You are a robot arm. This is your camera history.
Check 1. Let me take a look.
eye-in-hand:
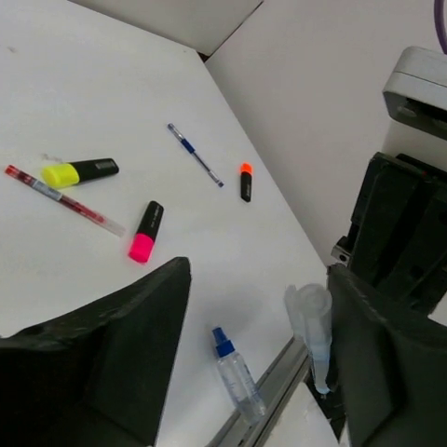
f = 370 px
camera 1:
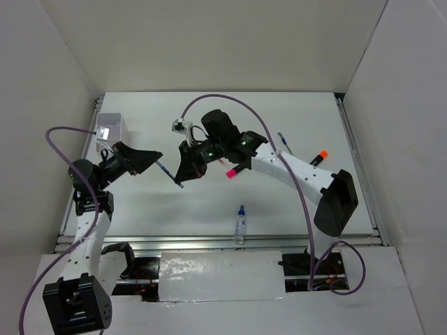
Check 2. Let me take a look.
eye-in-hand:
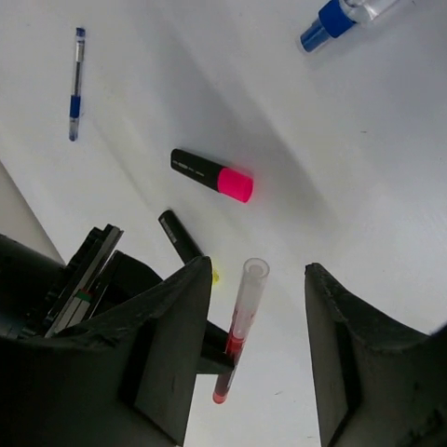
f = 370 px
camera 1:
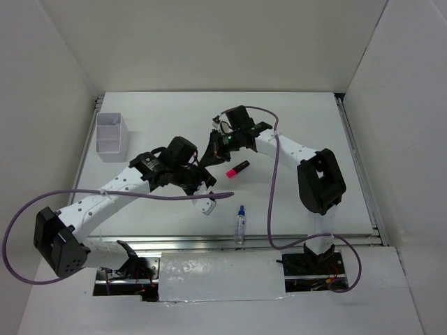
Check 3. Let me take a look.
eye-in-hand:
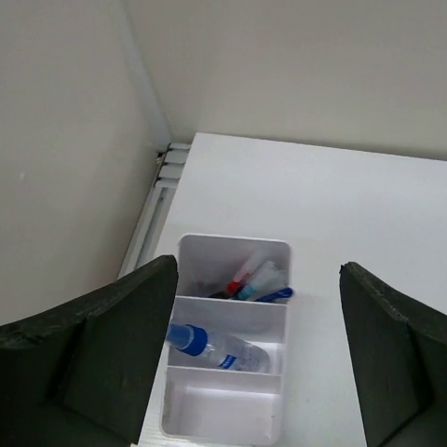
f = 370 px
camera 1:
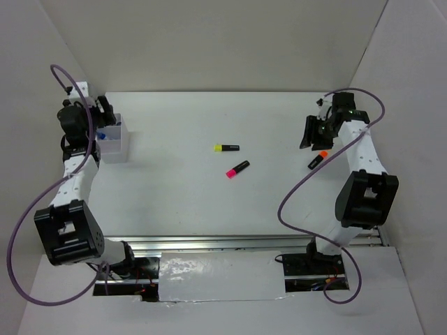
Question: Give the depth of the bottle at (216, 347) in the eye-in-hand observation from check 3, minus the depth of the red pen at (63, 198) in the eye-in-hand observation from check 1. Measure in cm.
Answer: -11.5 cm

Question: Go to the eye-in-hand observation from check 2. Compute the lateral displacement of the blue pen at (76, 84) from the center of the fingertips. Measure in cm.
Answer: 24.5 cm left

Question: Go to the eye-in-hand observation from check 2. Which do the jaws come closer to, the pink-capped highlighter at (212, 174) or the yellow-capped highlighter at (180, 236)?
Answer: The pink-capped highlighter

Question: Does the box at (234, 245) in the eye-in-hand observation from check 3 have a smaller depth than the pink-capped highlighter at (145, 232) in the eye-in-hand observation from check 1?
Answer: Yes

